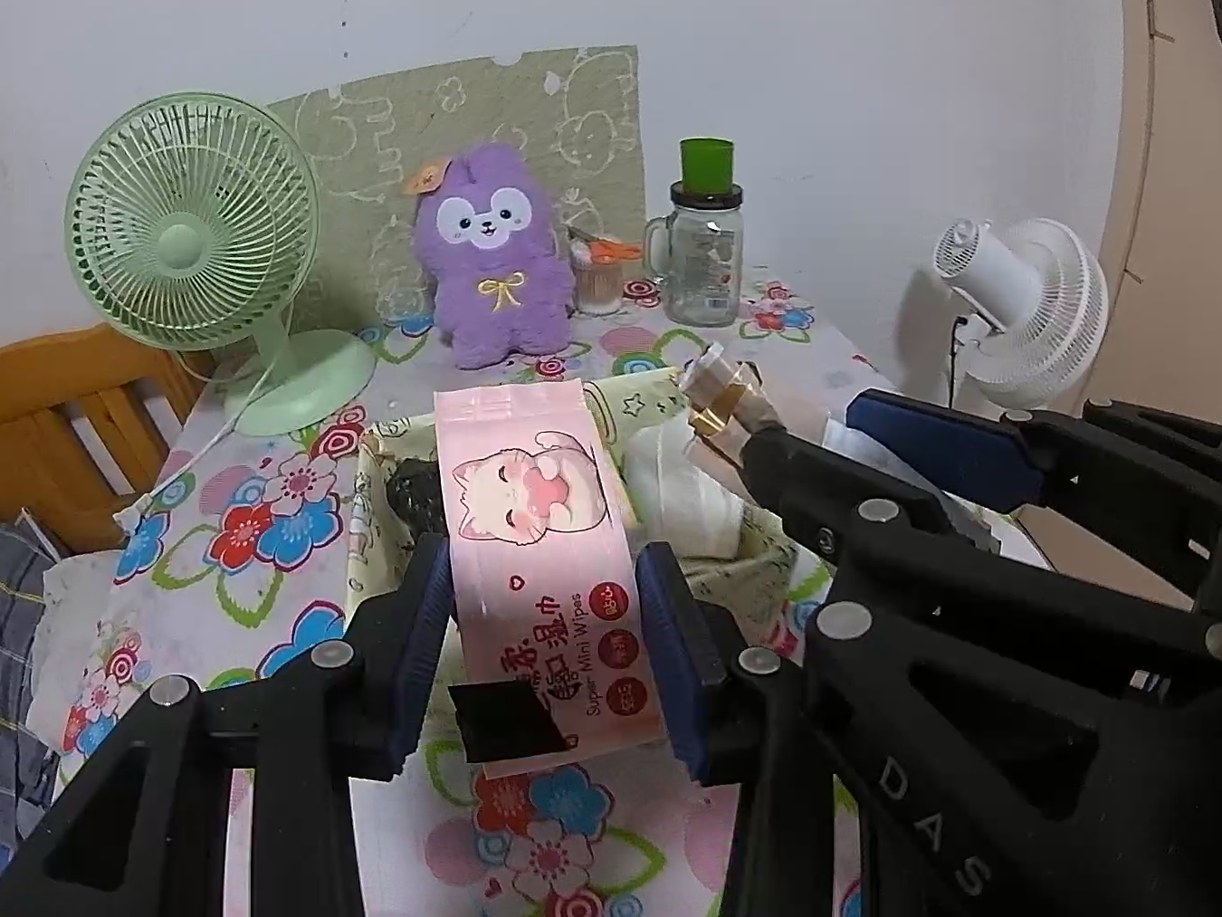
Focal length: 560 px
Which sits further from the lens, the purple plush @ <486, 225> or the green desk fan @ <195, 197>? the purple plush
Set the gripper width for the purple plush @ <486, 225>: how wide is it? (Unit: centimetres) 12.4 cm
